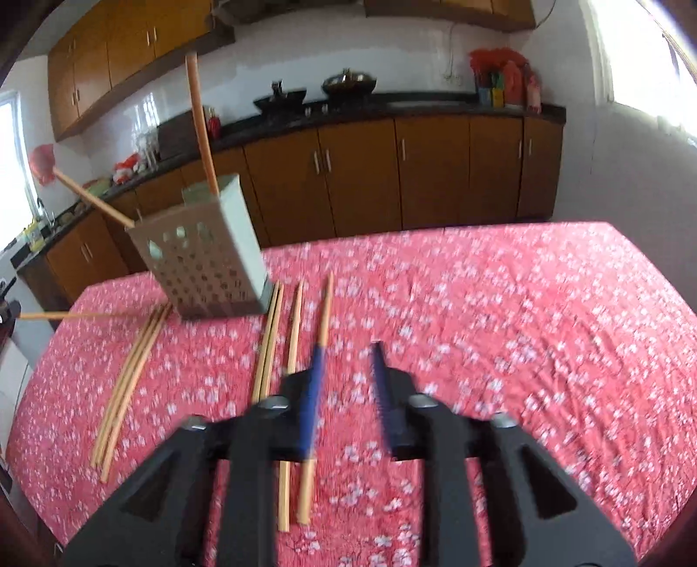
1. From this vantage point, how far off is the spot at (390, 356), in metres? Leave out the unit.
0.229
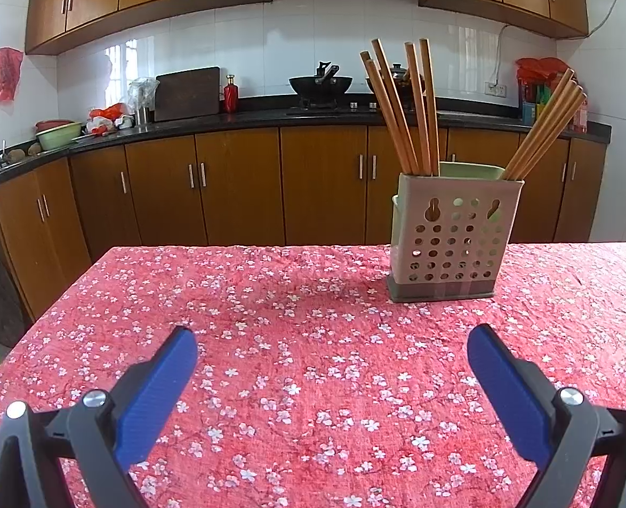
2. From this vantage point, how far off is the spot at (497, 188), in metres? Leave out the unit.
0.280
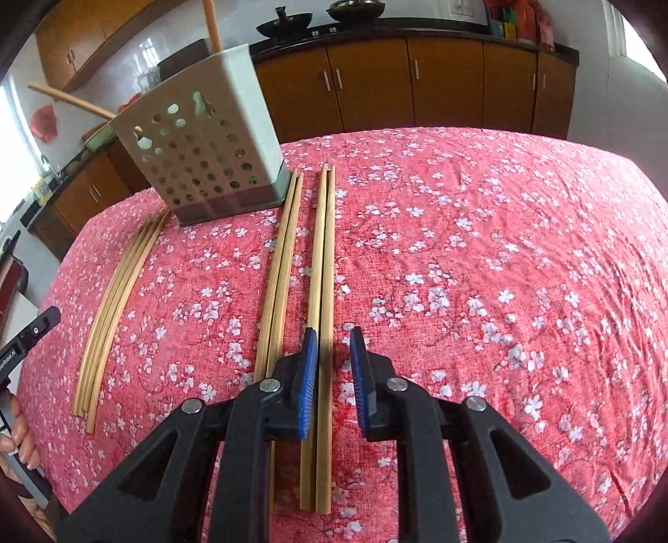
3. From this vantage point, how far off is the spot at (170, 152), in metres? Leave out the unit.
0.171
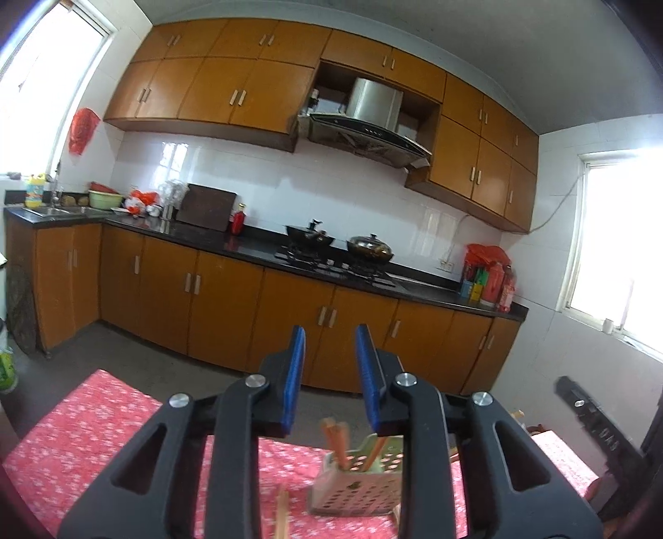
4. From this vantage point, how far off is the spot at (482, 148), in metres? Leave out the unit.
1.488
